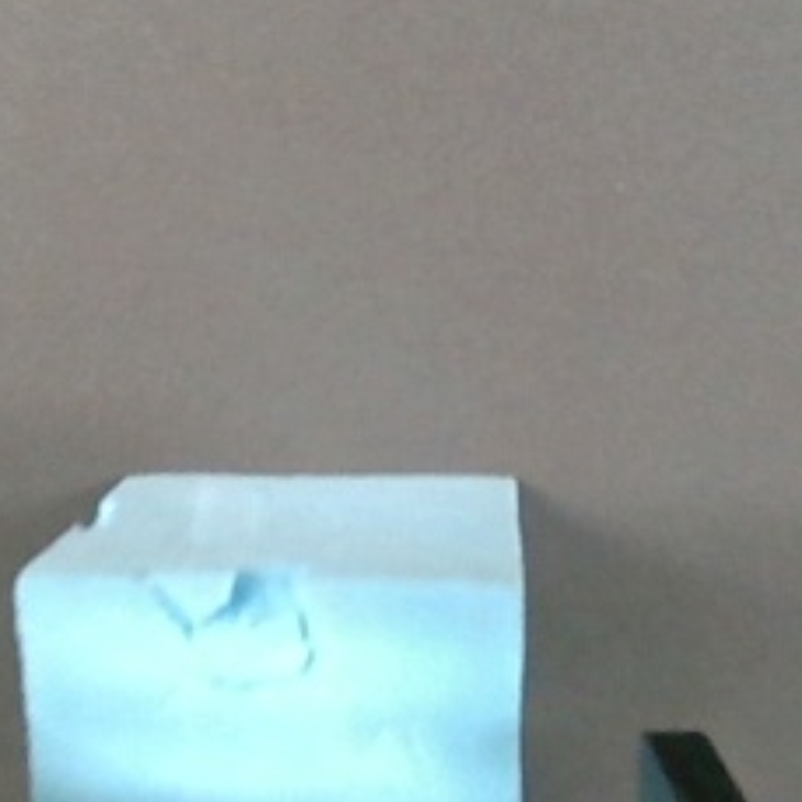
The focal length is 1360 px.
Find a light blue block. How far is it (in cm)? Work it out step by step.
Position in the image: (267, 663)
Edges: (33, 781), (516, 768)
Size in the image = √((516 - 33)² + (781 - 768)²) = 483 px
Physical size ≈ 5.7 cm
Depth = focal length × physical size / size in the image = 1360 × 5.7 / 483 = 16.0 cm
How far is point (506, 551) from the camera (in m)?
0.171
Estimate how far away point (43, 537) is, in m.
0.219
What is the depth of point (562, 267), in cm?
20.8
